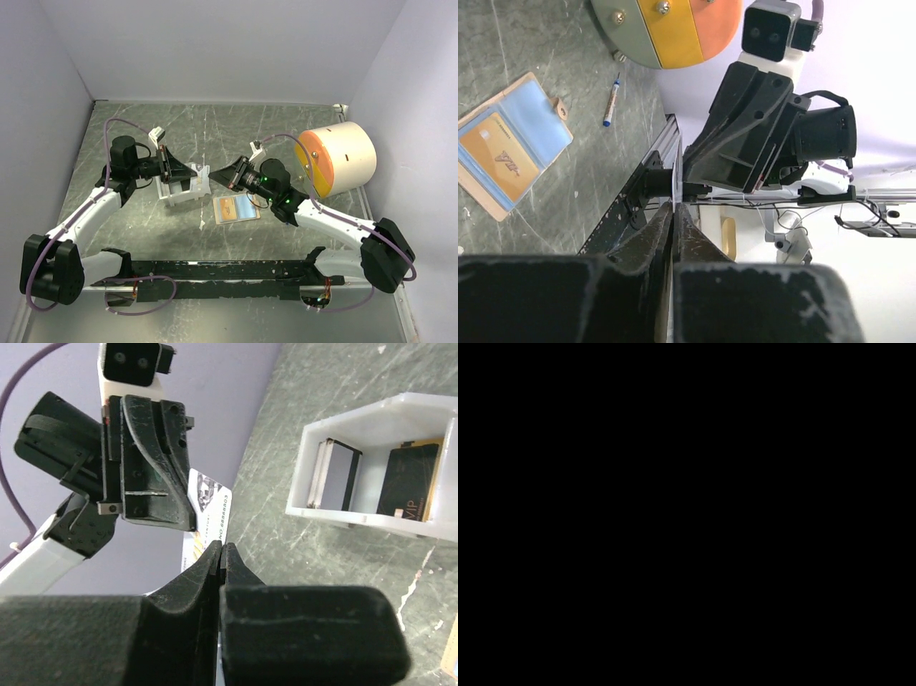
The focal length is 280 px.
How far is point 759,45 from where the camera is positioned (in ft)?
0.819

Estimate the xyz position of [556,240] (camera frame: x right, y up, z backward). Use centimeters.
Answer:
(-17.7, -9.2, -37.9)

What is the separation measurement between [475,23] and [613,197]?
0.316 meters

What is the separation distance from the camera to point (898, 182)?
0.812 m

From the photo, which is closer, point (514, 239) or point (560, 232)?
point (514, 239)

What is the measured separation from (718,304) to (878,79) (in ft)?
2.668

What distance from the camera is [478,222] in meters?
0.281

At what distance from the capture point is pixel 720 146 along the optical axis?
0.197 m

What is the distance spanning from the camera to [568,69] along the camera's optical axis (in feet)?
1.372

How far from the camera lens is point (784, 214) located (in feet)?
3.249

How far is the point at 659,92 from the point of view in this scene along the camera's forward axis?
2.482 ft

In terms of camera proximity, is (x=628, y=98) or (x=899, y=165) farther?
(x=899, y=165)

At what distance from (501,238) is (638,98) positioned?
422mm

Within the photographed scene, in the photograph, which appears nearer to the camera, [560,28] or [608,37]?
[560,28]

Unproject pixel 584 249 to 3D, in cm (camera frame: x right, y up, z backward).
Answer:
(-15.8, -11.8, -43.3)

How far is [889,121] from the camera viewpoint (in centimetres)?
71.8

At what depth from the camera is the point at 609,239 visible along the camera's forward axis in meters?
0.501

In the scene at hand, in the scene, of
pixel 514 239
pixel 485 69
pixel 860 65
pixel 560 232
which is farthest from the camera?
pixel 860 65

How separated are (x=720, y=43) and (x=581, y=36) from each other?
23.1 centimetres

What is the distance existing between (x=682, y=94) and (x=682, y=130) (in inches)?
4.59

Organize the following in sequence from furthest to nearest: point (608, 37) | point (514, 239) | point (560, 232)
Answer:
point (608, 37), point (560, 232), point (514, 239)

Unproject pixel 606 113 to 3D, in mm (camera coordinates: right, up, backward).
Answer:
(-144, 108, -504)

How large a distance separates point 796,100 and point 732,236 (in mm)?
926
